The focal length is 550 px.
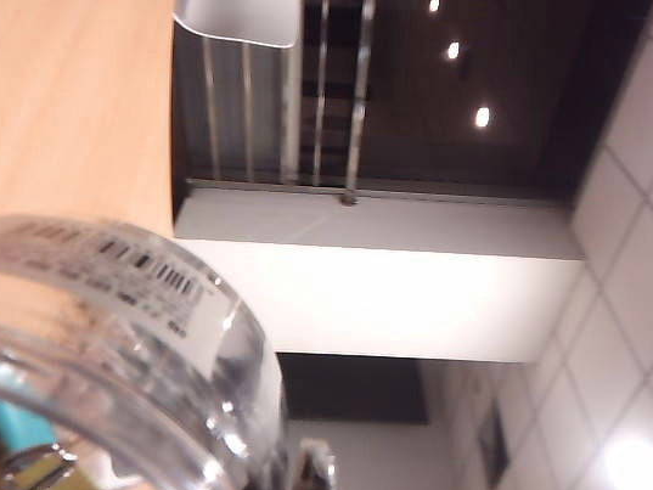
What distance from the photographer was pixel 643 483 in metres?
2.470

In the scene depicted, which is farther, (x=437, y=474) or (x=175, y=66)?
(x=437, y=474)

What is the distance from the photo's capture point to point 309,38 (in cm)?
300.0

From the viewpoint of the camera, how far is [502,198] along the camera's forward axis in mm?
3423

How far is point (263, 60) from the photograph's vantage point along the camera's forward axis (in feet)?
9.972

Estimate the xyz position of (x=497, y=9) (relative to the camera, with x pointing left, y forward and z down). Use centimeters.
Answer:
(-89.6, 287.4, -123.2)

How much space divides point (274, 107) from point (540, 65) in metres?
1.512

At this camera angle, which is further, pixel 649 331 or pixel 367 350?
pixel 367 350

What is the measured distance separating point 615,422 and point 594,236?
3.123 feet

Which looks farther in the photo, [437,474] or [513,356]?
[437,474]

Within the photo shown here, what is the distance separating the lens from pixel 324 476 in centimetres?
8.6

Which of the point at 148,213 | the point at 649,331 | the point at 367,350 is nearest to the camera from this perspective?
the point at 148,213

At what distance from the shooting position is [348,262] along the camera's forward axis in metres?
3.210

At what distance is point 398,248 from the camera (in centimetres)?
315.6

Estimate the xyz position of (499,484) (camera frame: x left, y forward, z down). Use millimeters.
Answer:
(-1234, 3954, 1711)

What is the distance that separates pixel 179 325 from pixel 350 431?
5142 millimetres

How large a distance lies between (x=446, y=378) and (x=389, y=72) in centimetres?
307.8

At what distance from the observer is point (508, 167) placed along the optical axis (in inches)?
136.13

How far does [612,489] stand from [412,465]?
7.204 feet

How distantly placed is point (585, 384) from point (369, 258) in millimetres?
1349

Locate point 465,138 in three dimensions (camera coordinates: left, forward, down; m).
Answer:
(-0.844, 3.347, -0.652)

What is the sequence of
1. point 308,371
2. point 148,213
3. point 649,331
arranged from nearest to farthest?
1. point 148,213
2. point 649,331
3. point 308,371

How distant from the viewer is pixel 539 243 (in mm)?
3181
